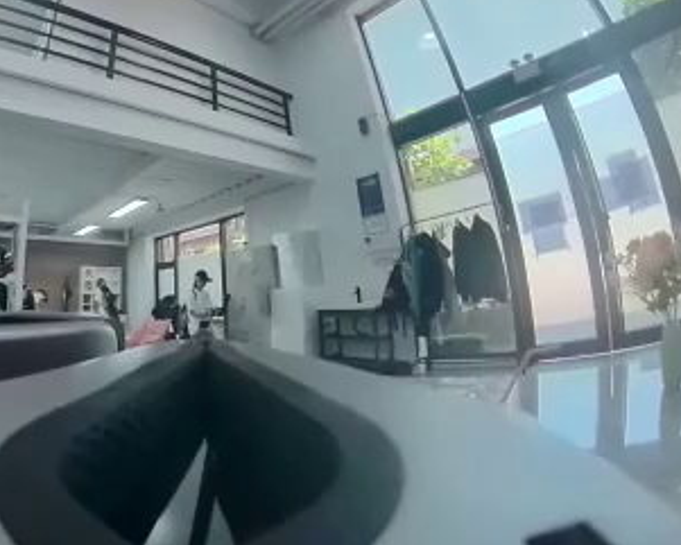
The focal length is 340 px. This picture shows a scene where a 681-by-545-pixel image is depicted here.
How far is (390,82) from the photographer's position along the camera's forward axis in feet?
12.945

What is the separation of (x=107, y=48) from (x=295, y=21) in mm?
2734

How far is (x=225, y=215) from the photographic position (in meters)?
5.317

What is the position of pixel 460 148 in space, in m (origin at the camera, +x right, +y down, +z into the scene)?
(1.355, -1.257, 3.690)

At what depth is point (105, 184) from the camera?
3669mm

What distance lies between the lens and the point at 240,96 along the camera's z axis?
11.890ft

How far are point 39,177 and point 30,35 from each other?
6.224ft

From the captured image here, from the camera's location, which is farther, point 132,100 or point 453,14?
point 453,14

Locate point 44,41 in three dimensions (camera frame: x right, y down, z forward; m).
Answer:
(-2.681, -2.055, 1.858)

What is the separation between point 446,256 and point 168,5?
14.015 feet

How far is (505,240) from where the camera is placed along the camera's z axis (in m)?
3.535

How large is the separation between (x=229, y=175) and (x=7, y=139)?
281.7 centimetres

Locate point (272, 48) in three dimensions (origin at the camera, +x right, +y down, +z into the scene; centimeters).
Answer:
(-81.6, -322.7, 424.2)

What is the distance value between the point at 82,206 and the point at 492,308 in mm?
5761

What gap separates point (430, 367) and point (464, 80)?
3.008 m

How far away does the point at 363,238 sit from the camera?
13.193 feet

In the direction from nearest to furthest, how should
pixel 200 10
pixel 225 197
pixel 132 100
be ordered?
1. pixel 132 100
2. pixel 200 10
3. pixel 225 197

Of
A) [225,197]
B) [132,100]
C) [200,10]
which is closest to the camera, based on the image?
[132,100]

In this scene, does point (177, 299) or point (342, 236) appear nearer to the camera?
point (342, 236)

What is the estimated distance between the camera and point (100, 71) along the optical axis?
7.249 ft

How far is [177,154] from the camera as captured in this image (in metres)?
2.852

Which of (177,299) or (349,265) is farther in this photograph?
(177,299)

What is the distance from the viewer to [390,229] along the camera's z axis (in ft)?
12.684
